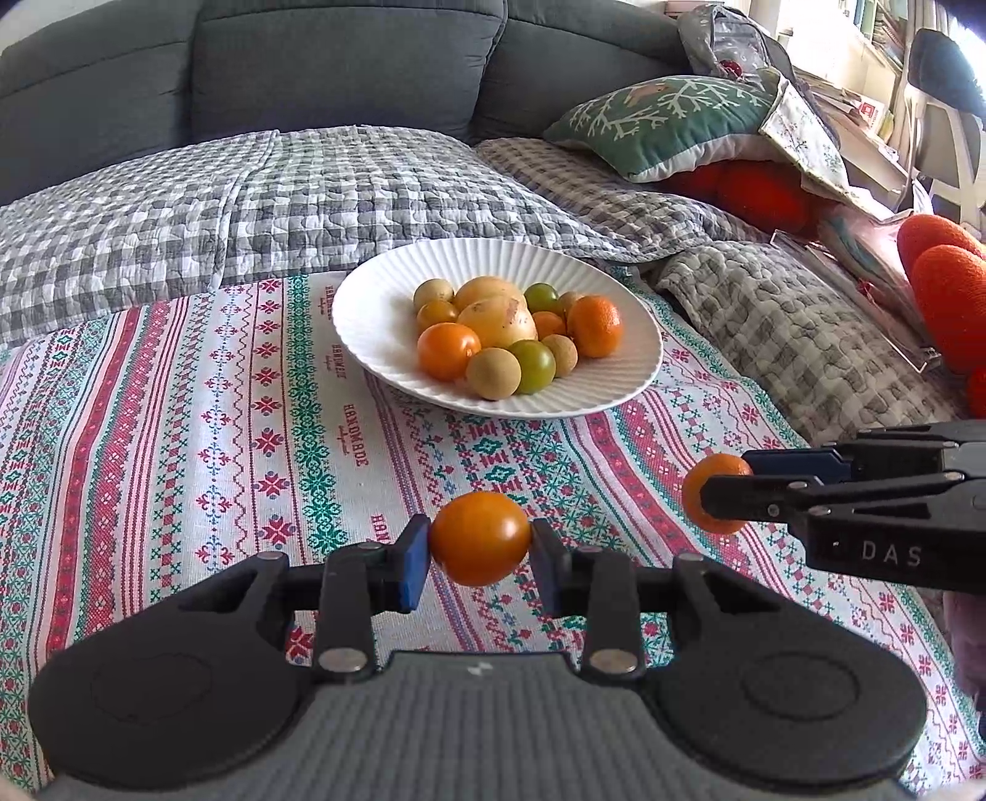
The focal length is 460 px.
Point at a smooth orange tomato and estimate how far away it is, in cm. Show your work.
Position in the image: (480, 532)
Edges: (443, 569), (518, 505)
Size in pixels = √((518 - 443)² + (569 - 505)²) = 99 px
Real size ≈ 3.2 cm
Distance from the camera = focal length × real size / size in pixels = 460 × 3.2 / 99 = 14.9 cm
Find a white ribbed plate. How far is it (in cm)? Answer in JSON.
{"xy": [371, 307], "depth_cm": 28.9}
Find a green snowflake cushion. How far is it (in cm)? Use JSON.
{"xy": [655, 129], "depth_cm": 45.8}
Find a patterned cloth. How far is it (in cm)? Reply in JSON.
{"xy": [183, 437], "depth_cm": 21.8}
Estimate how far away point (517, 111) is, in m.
0.744
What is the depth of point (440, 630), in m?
0.176
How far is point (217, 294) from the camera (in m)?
0.323
